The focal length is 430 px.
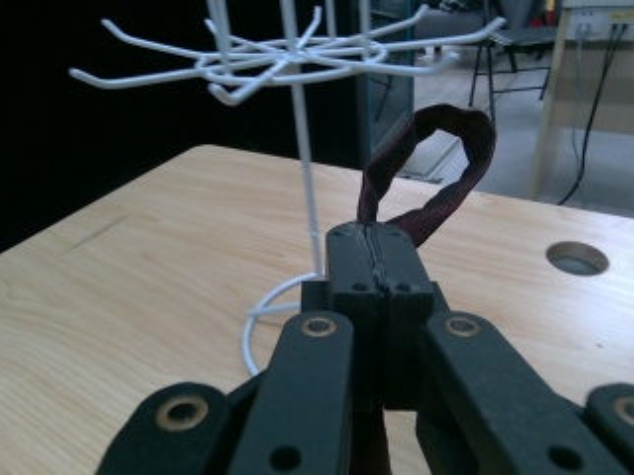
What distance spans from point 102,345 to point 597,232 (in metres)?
0.45

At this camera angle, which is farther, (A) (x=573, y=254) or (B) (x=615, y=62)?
(B) (x=615, y=62)

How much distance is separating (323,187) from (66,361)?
32.0 centimetres

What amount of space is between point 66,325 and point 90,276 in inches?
2.68

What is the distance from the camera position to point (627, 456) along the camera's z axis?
51 mm

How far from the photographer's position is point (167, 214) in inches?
20.44

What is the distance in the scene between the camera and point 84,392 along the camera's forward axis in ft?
1.04

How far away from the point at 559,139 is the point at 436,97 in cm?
122.0

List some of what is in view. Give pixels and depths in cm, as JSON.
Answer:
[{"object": "strap", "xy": [426, 165], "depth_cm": 195.1}]

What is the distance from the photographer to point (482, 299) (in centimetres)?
34.4

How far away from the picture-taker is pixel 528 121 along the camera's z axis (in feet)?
7.20

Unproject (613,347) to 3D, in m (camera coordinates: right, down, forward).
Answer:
(0.206, 0.077, 0.292)

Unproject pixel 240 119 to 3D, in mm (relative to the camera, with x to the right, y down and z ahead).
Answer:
(-257, -399, 1465)

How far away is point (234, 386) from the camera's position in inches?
12.00

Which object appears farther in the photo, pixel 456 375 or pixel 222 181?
pixel 222 181

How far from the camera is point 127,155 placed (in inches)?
41.80

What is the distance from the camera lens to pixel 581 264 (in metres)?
0.36

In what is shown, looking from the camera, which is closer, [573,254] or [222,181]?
[573,254]
